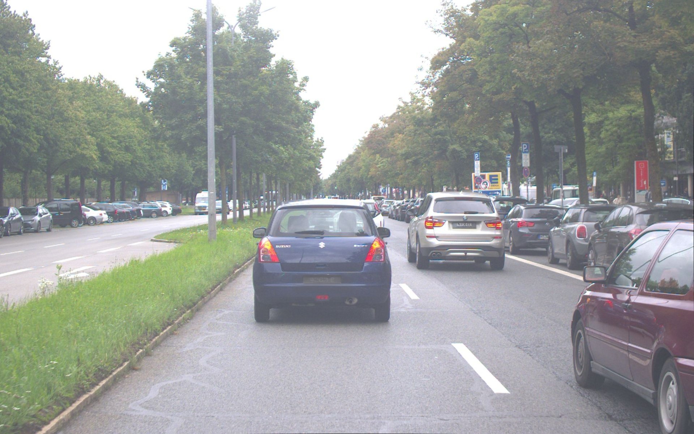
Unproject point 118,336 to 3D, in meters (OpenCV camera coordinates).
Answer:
(-1.94, 1.06, 10.63)

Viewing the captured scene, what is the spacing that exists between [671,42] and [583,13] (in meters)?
3.29

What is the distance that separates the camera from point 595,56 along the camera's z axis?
31699mm

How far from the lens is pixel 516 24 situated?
3749 centimetres

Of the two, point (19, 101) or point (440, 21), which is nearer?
point (440, 21)

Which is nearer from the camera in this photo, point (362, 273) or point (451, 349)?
point (451, 349)

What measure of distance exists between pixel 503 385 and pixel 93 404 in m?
3.37

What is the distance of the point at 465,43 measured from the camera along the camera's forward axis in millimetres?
46418

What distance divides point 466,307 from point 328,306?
12.4 ft

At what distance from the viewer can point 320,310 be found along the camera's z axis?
14.6 metres

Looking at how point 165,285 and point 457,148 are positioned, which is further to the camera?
point 457,148

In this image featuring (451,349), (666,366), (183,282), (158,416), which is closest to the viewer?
(666,366)

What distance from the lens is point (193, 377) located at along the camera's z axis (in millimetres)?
10536

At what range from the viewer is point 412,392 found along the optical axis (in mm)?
9677

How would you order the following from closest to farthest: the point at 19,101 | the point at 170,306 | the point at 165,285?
1. the point at 170,306
2. the point at 165,285
3. the point at 19,101

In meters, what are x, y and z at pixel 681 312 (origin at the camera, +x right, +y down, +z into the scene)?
(2.04, 0.60, 7.49)

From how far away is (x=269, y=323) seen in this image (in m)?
14.4

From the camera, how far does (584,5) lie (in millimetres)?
31539

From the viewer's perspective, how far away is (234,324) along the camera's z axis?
14812 mm

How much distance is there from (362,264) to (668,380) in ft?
22.1

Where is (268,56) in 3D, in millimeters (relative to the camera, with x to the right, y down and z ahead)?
(-3156, -6385, 50925)

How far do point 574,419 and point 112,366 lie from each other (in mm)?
3681

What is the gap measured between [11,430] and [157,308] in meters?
6.03
